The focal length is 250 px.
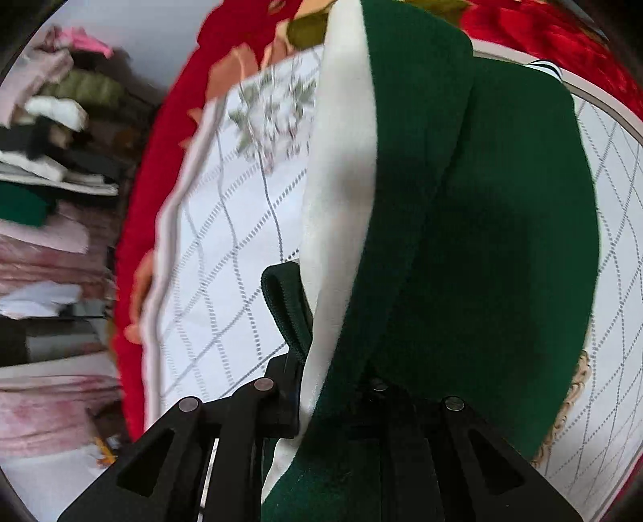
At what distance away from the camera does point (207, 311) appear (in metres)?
0.20

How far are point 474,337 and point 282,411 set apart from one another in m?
0.10

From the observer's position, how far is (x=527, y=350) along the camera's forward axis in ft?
0.32

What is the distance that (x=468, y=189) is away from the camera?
0.10 m

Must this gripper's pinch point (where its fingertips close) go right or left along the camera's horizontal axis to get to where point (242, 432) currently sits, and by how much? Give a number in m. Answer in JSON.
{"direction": "left", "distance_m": 0.022}

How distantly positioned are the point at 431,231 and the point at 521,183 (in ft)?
0.22

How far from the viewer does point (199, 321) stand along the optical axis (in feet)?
0.67

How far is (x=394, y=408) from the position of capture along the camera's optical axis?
6.2 cm

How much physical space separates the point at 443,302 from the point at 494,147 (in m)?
0.09

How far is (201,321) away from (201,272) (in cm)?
4.6

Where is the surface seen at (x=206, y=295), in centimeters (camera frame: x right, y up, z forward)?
(-10.4, -2.4, 20.2)

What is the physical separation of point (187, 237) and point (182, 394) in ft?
0.57

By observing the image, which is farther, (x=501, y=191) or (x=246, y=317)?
(x=246, y=317)

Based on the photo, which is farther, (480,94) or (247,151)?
(247,151)

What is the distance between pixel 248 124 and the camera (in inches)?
7.87

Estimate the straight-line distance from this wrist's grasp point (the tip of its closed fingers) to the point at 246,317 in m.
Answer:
0.08

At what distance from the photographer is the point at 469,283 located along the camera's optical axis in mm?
108

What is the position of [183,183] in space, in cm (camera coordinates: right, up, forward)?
(-15.5, 9.4, 23.1)

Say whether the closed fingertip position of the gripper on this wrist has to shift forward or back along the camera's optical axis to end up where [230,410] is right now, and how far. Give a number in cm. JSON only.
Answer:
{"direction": "back", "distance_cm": 7.0}

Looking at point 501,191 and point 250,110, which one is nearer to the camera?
point 501,191

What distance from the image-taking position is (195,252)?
212mm

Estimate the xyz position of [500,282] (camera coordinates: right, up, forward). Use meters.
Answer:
(0.091, -0.008, 0.104)

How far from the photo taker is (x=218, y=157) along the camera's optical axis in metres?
0.21

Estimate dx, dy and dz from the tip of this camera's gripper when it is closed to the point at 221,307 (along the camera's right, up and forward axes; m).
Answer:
(-0.086, 0.003, 0.064)
